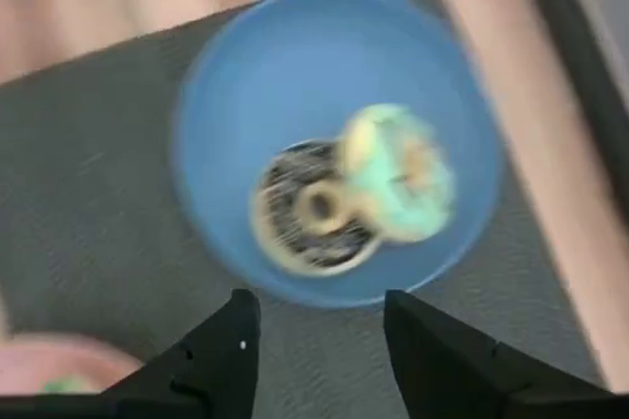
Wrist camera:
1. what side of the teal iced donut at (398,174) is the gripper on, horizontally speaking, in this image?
Left.
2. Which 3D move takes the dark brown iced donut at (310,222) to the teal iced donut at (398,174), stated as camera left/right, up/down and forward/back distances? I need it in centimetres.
Right by 4.6 cm, up by 2.6 cm, back by 1.7 cm.
